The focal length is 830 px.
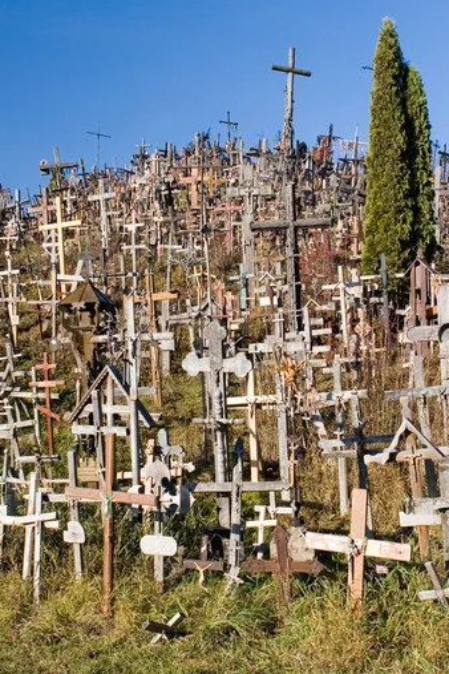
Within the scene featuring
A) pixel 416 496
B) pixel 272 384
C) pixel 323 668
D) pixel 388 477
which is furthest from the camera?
pixel 272 384

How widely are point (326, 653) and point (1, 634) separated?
2699 millimetres

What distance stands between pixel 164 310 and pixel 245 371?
796 cm

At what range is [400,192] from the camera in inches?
743

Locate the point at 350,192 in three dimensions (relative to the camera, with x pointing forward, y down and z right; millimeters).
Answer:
(25059, -4353, 3773)

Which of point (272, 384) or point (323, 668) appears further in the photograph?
point (272, 384)

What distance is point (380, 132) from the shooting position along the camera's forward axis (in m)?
19.6

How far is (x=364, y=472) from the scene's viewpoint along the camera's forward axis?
7513 mm

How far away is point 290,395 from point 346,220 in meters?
14.8

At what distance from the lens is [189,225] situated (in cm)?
2192

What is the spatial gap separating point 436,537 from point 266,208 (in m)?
17.3

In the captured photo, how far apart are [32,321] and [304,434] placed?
1130 cm

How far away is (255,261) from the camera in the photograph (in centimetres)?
1882

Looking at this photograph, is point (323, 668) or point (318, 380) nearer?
point (323, 668)

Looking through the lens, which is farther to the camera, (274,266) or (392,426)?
(274,266)

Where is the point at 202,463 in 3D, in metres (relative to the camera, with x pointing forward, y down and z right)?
(11.47, 1.73, -0.30)

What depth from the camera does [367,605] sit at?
244 inches

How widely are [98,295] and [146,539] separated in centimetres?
522

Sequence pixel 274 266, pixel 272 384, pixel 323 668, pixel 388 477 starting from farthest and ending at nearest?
pixel 274 266 → pixel 272 384 → pixel 388 477 → pixel 323 668

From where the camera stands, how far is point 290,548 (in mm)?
6830

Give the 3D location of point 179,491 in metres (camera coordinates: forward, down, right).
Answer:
(6.93, 1.28, -0.37)

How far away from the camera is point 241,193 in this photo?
781 inches

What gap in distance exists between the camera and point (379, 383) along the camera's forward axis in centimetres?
1237
